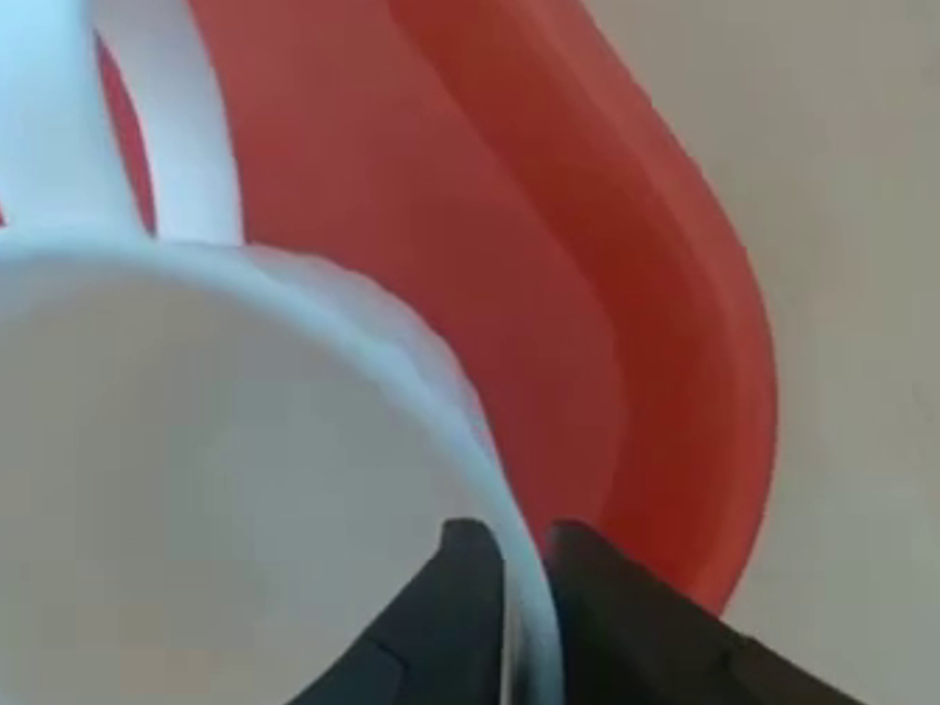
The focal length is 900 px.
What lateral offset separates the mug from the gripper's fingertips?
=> left 5.7 centimeters
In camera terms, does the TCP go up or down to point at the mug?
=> up
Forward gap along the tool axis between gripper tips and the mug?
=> 1.0 centimeters
